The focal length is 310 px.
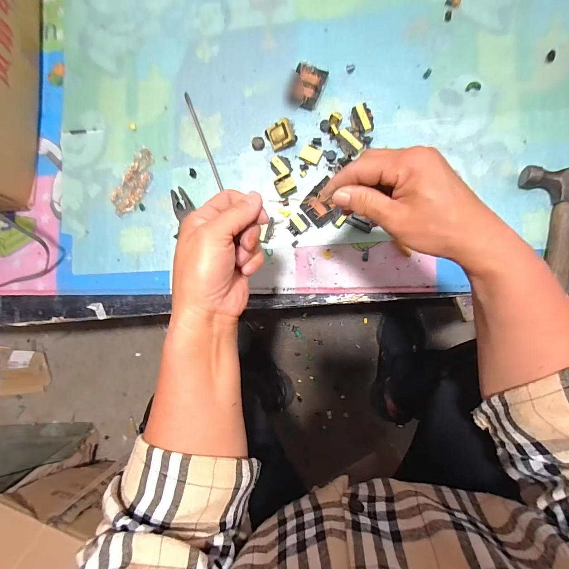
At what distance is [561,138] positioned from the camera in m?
0.432

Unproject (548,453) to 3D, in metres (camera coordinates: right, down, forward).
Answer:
(0.187, 0.119, 0.222)

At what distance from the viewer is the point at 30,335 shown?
2.839ft

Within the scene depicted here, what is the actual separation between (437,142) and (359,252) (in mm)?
196

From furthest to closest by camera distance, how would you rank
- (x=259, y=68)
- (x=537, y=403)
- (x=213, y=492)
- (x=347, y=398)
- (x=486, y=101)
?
(x=347, y=398), (x=259, y=68), (x=486, y=101), (x=213, y=492), (x=537, y=403)

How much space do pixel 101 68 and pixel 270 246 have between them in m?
0.442

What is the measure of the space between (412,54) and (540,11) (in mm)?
179

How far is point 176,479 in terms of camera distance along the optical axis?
0.242 meters

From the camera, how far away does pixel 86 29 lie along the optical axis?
556 mm

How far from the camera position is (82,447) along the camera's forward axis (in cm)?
73.5

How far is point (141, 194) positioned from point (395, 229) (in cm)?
44.3

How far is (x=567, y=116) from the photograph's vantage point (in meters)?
0.431

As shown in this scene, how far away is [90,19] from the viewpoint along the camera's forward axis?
555 millimetres

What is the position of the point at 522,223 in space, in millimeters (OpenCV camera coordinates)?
(333, -85, 440)

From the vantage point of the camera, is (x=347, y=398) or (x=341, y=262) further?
(x=347, y=398)

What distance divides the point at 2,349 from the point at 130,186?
719 millimetres

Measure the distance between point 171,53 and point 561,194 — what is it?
636 millimetres

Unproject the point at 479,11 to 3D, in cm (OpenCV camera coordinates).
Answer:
(28.6, -40.1, 46.0)

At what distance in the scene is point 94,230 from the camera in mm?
533

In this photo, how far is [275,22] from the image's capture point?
1.661 ft

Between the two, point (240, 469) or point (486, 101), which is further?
point (486, 101)

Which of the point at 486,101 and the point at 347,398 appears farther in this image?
the point at 347,398

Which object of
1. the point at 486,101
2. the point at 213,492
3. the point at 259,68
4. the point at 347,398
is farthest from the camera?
the point at 347,398
